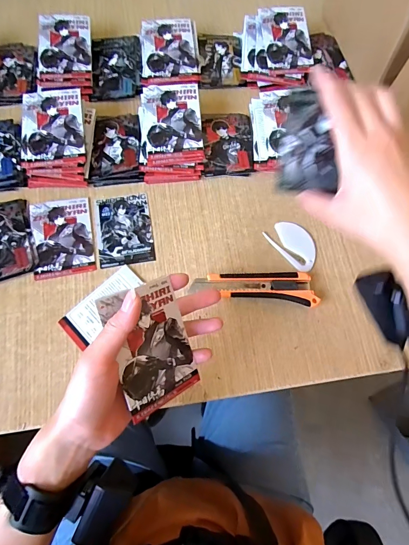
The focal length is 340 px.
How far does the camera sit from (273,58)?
0.512m

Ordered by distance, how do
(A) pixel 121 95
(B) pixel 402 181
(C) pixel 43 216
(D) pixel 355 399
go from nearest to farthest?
(B) pixel 402 181, (C) pixel 43 216, (A) pixel 121 95, (D) pixel 355 399

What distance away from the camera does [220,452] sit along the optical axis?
0.532 metres

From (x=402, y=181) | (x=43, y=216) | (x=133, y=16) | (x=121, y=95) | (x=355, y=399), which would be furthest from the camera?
(x=355, y=399)

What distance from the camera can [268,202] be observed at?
1.483ft

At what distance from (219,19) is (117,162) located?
0.340 metres

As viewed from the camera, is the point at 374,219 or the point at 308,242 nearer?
the point at 374,219

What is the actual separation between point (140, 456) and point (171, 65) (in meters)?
0.626

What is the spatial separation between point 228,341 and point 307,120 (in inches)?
9.85

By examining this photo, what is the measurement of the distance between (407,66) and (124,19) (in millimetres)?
447

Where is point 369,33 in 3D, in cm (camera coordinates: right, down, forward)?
(26.3, -38.1, 53.4)

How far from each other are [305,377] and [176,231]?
23.7 cm

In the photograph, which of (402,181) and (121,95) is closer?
(402,181)

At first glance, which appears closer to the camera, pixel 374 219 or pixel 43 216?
pixel 374 219

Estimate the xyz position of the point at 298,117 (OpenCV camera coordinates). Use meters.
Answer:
(0.093, -0.154, 0.333)

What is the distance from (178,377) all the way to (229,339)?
0.105m

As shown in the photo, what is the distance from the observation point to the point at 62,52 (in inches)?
19.81

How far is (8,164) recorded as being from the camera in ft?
1.492

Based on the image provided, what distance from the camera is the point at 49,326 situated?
39.1cm

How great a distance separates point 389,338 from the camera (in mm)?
313

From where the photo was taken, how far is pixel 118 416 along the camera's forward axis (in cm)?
27.4

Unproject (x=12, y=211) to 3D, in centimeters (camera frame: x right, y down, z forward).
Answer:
(-24.9, -7.9, 43.3)

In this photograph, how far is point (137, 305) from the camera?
0.826 ft
